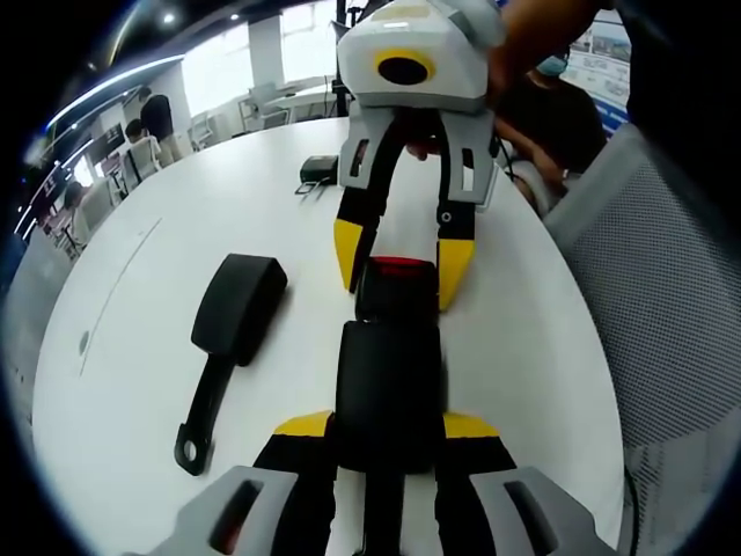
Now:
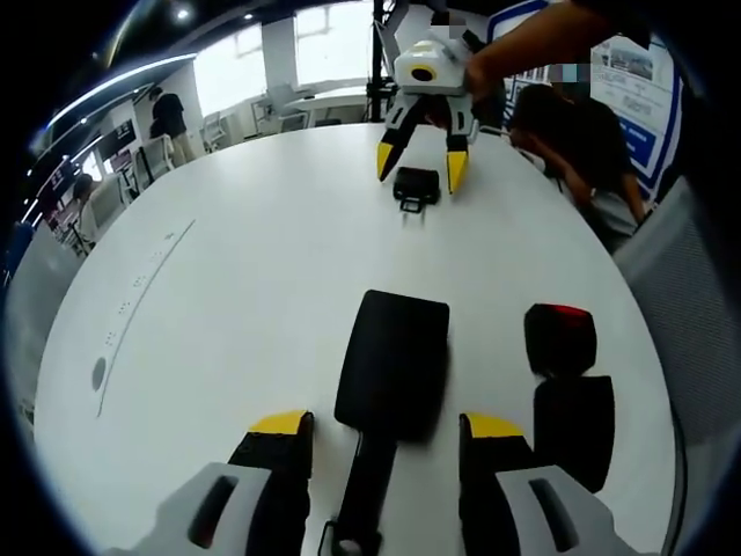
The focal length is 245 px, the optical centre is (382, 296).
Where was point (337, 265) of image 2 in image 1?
[240, 240]
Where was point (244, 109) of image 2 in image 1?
[232, 108]
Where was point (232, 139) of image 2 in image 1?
[219, 138]
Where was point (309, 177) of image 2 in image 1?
[250, 173]
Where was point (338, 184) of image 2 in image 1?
[268, 177]
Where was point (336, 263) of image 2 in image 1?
[240, 238]
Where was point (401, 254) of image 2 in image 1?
[288, 226]
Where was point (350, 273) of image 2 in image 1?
[246, 245]
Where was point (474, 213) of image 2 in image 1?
hidden
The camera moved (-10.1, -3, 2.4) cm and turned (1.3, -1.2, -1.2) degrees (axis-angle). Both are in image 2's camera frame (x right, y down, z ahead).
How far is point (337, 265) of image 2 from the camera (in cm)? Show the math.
Same point in image 1: (240, 240)
Lens distortion: too large to triangulate
Estimated depth ≈ 19.4 cm
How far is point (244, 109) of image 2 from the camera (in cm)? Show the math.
Same point in image 1: (232, 108)
Lens distortion: too large to triangulate
Estimated depth ≈ 270.3 cm
